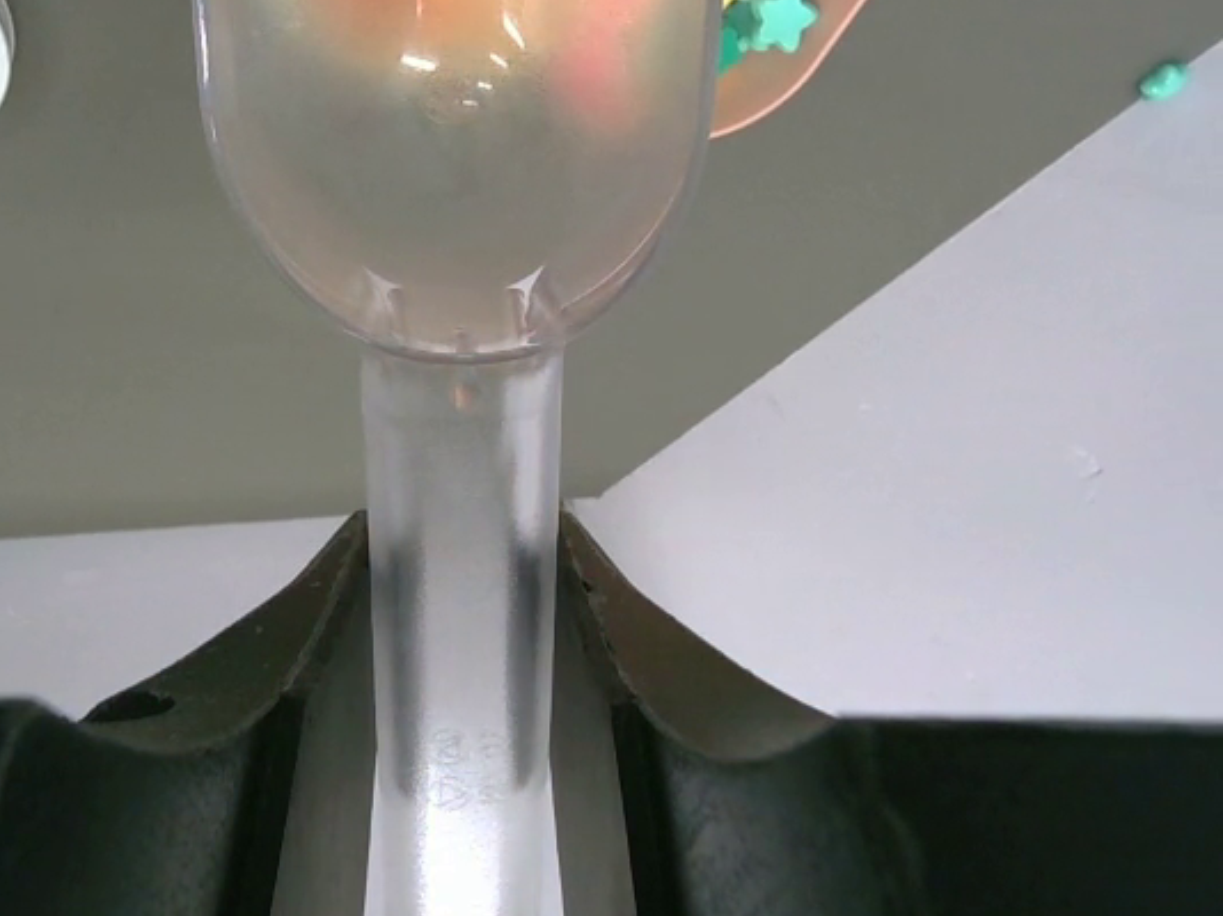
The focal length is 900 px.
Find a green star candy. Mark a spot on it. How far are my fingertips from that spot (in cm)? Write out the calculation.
Where the fingertips would meet: pixel (467, 523), depth ≈ 14.9 cm
Green star candy: pixel (782, 10), depth ≈ 31.4 cm
Forward = object depth - fingertip depth = 31.4 - 14.9 = 16.5 cm
Right of the fingertips ≈ 10.7 cm
Down from the fingertips ≈ -15.8 cm
Total distance = √(forward² + right² + down²) = √(16.5² + 10.7² + (-15.8)²) = 25.2 cm
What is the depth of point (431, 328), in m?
0.110
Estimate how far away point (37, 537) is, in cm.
56.2
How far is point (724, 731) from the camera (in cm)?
6.3
